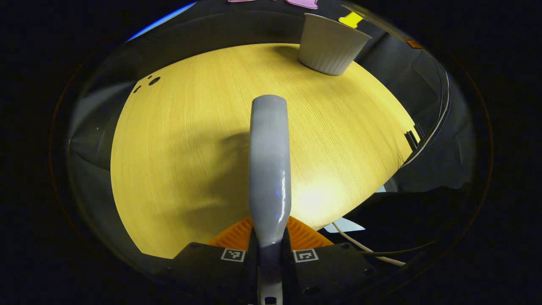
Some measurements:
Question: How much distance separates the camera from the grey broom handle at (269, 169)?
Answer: 10.3 cm

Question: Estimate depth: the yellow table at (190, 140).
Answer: 18.8 cm

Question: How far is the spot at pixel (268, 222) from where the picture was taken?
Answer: 9.3 cm

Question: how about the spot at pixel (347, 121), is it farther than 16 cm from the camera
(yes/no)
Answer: Yes

